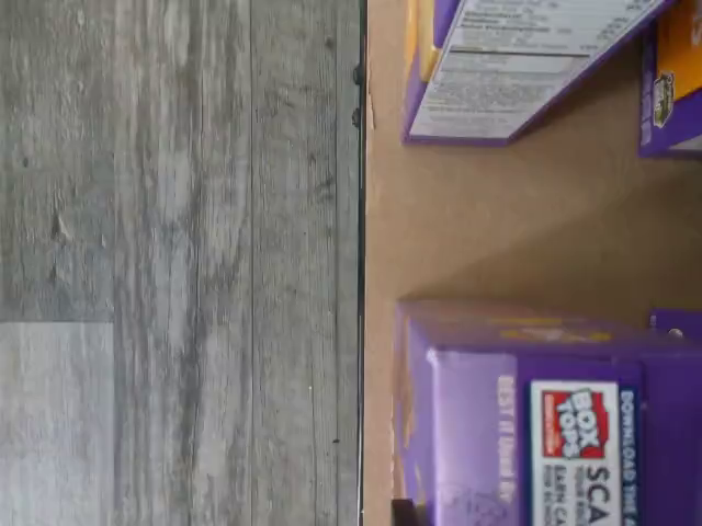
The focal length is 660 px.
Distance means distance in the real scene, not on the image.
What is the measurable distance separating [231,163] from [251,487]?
0.178m

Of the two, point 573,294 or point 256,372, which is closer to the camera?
point 573,294

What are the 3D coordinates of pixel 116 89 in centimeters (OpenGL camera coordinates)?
(-13.3, 10.1, -36.3)

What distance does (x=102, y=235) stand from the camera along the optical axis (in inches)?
14.31

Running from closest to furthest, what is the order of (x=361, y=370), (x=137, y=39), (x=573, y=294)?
(x=573, y=294), (x=361, y=370), (x=137, y=39)

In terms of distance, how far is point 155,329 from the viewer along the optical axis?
14.34 inches

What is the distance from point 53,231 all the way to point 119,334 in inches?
2.62

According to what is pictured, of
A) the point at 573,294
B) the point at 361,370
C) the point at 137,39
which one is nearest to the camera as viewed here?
the point at 573,294

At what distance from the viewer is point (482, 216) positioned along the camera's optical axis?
297 millimetres

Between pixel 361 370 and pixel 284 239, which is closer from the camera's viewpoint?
pixel 361 370

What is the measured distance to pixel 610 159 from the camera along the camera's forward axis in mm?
296

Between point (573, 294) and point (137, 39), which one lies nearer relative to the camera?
point (573, 294)

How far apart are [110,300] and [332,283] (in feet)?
0.401

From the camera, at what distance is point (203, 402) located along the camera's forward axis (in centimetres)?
36.5

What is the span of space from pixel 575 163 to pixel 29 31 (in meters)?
0.296

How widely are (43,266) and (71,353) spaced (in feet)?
0.163

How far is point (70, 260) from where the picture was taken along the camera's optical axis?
0.363 metres

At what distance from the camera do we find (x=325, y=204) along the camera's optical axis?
36.5 centimetres

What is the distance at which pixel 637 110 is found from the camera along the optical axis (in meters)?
0.295

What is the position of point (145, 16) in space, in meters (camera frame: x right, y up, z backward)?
(-0.117, 0.140, -0.363)

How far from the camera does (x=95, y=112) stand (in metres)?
0.363

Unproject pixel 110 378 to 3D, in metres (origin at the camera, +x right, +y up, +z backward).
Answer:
(-0.137, -0.057, -0.364)

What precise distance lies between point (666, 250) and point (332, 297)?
0.168 metres
